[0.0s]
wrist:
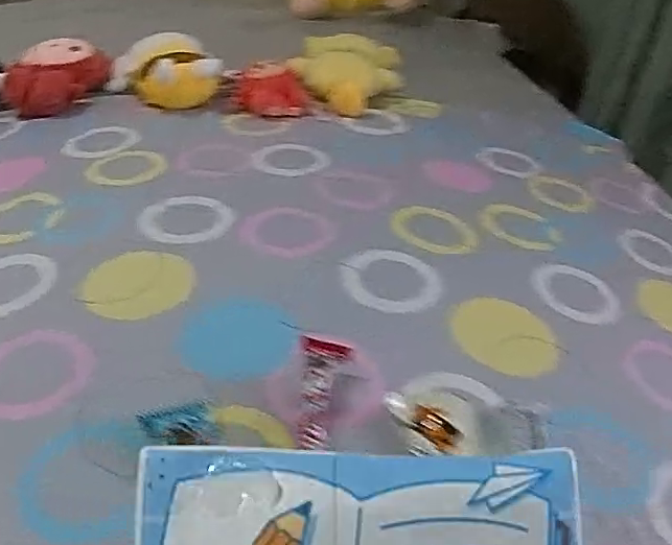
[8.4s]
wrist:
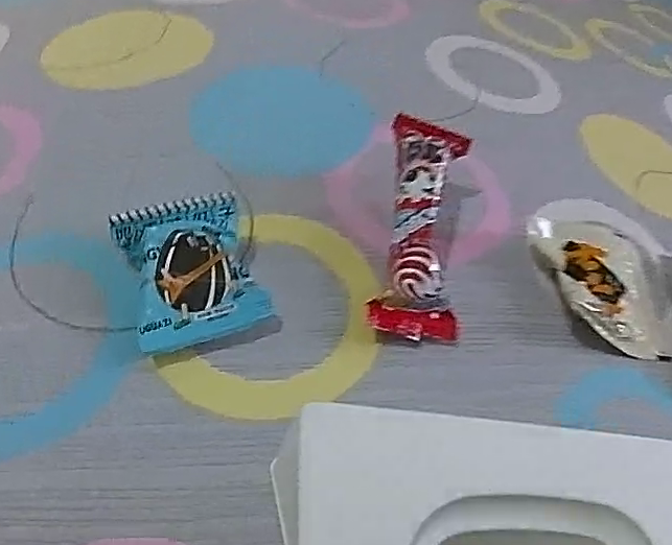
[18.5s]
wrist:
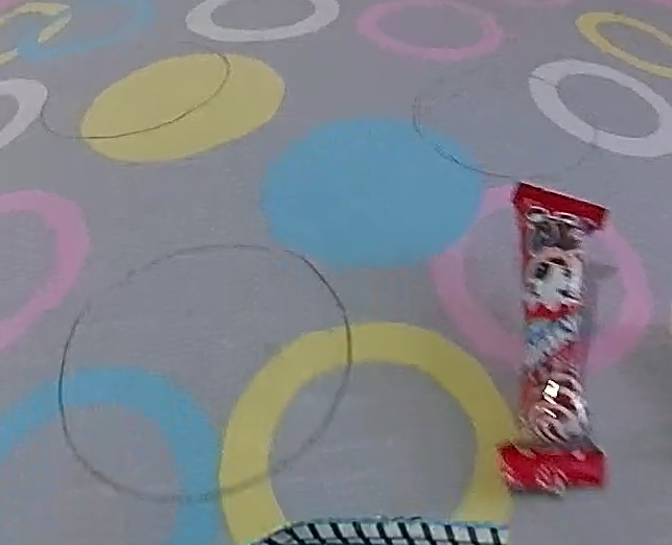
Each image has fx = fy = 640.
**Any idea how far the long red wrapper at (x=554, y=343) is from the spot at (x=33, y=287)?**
Approx. 20.4 cm.

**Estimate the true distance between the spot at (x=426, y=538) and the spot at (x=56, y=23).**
Approx. 47.1 cm.

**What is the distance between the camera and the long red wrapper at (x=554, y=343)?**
Approx. 20.8 cm.

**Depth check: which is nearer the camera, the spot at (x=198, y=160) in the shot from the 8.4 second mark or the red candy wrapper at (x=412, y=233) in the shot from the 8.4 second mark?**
The red candy wrapper at (x=412, y=233) in the shot from the 8.4 second mark.

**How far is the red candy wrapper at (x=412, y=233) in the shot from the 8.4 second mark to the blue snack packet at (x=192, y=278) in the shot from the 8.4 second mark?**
Approx. 9.3 cm.

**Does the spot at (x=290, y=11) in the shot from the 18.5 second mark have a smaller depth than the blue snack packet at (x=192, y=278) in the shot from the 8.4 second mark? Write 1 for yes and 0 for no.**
0

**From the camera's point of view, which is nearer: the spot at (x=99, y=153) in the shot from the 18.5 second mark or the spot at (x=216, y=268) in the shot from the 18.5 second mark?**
The spot at (x=216, y=268) in the shot from the 18.5 second mark.

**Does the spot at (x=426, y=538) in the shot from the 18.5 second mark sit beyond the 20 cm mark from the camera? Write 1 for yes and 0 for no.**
0

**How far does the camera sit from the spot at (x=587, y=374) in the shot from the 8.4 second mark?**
Approx. 27.0 cm.

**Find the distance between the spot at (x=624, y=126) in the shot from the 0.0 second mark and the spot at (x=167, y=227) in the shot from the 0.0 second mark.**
Approx. 113.5 cm.

